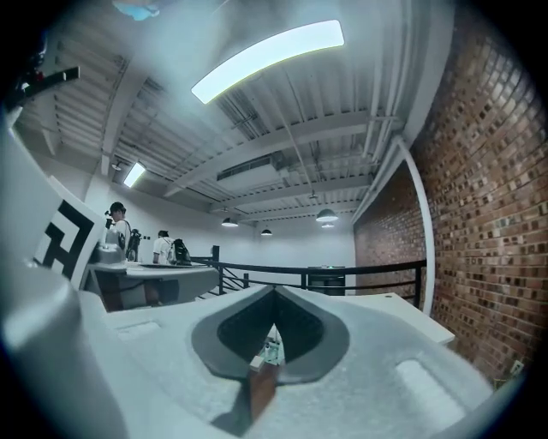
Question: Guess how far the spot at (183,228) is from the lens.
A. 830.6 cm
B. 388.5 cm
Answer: B.

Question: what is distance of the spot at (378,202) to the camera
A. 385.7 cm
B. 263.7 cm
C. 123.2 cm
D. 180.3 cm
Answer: B.

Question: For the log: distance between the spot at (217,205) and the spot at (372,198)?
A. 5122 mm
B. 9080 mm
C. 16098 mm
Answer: A.

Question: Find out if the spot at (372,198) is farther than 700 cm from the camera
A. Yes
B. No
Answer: B.

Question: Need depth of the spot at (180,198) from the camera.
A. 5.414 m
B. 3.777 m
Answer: B.

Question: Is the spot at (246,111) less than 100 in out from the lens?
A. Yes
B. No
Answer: A.

